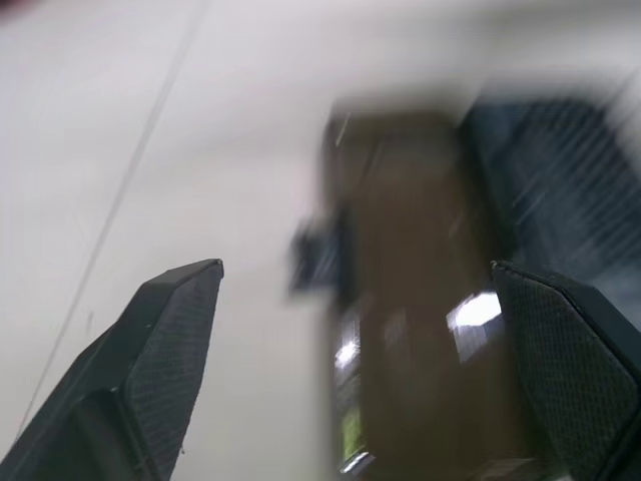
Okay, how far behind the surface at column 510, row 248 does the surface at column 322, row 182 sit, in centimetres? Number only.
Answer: 3.8
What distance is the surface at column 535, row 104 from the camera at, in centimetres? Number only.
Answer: 23.8
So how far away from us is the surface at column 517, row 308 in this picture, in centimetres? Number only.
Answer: 9.0
